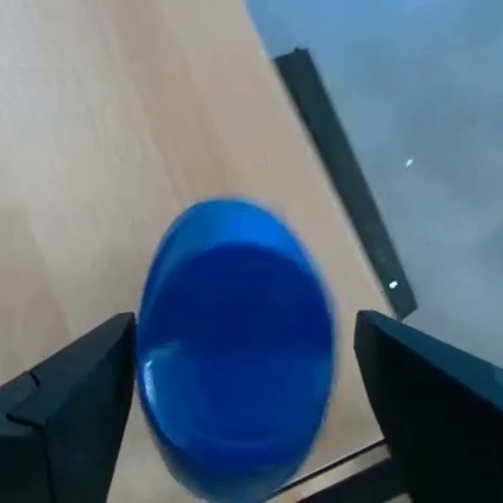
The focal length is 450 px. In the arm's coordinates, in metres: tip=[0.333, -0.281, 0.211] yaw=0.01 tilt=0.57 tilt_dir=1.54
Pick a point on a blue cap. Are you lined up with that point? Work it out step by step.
Blue cap: pixel (235, 343)
Spot straight below the gripper: (253, 329)
Gap right in the picture ≈ -0.006 m
Gap up in the picture ≈ -0.004 m
Picture right, in the arm's axes = (cos(yaw), sin(yaw)) = (cos(0.01), sin(0.01)) = (1.000, 0.010)
Picture up, in the arm's axes = (-sin(yaw), cos(yaw)) = (-0.010, 1.000)
Move = gap right × picture right + gap up × picture up = -0.006 × (1.000, 0.010) + (-0.004) × (-0.010, 1.000) = (-0.006, -0.004) m
Goal = tip + move = (0.333, -0.281) + (-0.006, -0.004) = (0.327, -0.285) m
Length of the move = √((-0.006)² + (-0.004)²) = 0.007 m
Lined up (within 0.02 m)? 0.007 < 0.02, so yes
